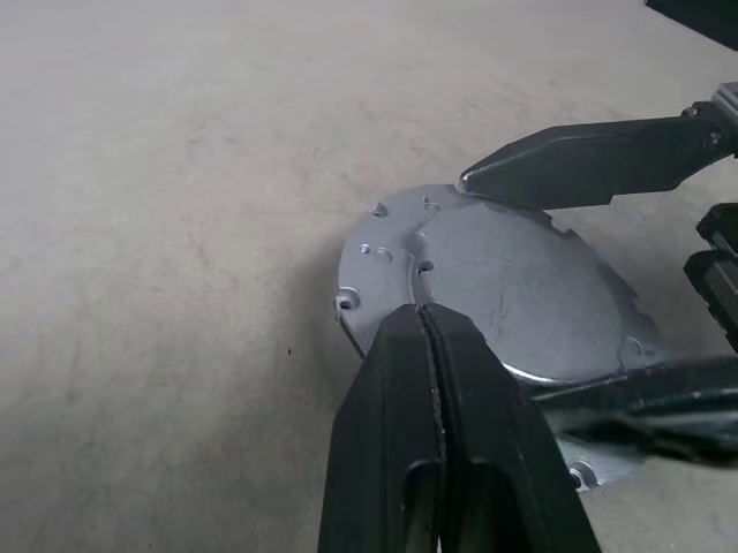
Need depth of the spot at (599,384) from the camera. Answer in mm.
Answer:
93 millimeters
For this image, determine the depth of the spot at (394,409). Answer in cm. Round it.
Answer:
6 centimeters
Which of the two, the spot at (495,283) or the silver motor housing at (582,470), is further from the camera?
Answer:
the spot at (495,283)
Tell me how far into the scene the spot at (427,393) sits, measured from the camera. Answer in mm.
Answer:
65 millimeters
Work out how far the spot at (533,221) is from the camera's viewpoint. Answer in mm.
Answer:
138 millimeters
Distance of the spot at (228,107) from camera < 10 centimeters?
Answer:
no
